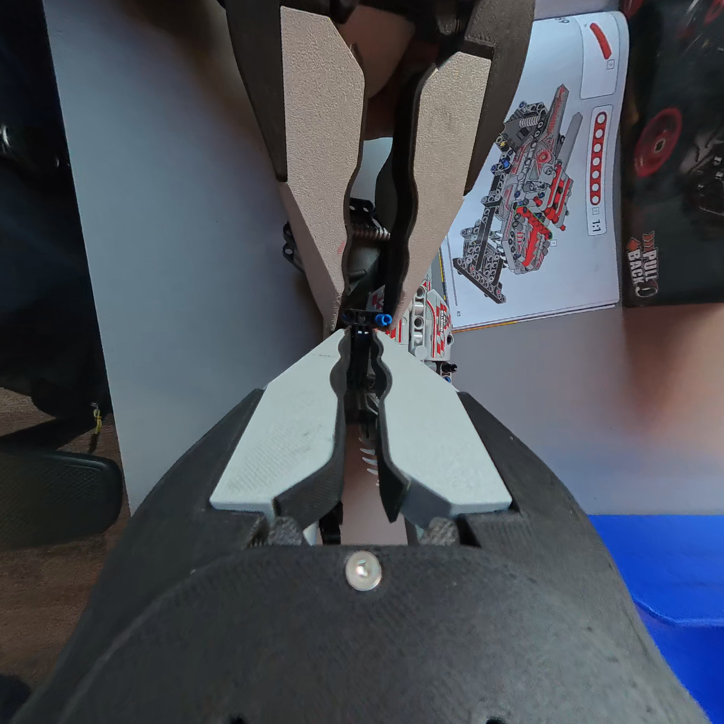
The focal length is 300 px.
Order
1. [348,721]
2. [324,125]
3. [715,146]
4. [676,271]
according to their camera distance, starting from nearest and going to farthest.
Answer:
[348,721] < [324,125] < [715,146] < [676,271]

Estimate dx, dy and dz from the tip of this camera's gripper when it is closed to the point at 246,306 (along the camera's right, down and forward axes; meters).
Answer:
(-0.081, -0.025, 0.061)

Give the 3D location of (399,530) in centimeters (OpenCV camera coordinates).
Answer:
(2.9, 13.2, 23.8)

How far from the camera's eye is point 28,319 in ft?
0.74

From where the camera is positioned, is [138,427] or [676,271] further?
[138,427]

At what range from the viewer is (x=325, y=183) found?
0.10 meters

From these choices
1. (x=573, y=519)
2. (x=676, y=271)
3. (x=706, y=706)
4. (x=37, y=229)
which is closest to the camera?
(x=573, y=519)

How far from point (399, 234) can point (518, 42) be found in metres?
0.07

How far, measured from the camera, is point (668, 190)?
0.18 meters

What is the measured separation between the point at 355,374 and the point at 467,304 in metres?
0.12

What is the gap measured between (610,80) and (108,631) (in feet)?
1.08

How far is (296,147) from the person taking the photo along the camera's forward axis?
0.318ft

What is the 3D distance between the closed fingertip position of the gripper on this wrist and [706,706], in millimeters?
454

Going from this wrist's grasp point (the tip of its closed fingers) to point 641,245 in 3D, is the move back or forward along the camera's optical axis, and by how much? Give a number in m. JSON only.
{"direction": "forward", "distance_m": 0.053}

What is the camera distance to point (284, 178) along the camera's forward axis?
10.1 cm

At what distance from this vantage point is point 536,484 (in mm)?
68

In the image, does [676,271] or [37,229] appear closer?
[676,271]

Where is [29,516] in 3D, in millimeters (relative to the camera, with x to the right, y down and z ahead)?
(-279, 130, 255)

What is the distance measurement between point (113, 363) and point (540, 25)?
357 mm

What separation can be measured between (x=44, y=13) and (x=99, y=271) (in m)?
0.15

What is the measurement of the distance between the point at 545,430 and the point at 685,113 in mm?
206

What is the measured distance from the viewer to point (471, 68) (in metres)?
0.10

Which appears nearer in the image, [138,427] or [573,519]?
[573,519]

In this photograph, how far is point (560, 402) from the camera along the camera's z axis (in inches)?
9.14

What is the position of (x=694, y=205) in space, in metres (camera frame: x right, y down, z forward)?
(0.188, -0.088, 0.172)

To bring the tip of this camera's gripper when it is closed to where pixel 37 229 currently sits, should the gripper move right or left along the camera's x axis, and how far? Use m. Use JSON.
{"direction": "left", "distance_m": 0.220}

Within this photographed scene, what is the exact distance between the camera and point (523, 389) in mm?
230
